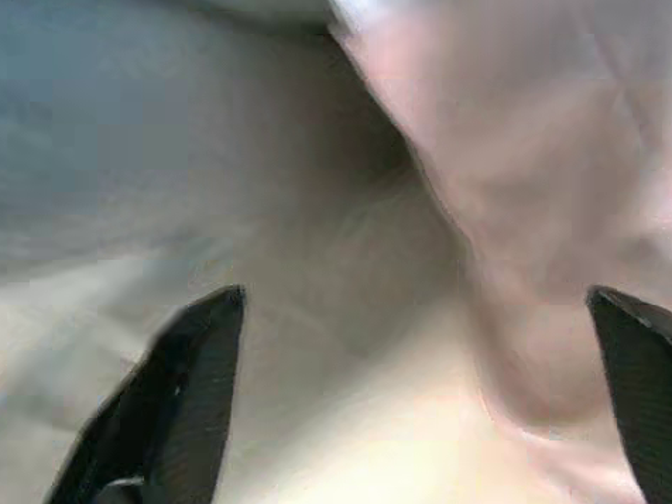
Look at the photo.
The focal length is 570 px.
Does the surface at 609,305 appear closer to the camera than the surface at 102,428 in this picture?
no

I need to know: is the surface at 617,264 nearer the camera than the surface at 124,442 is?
no

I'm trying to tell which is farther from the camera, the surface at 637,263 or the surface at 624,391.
the surface at 637,263

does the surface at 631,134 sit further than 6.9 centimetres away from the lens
yes

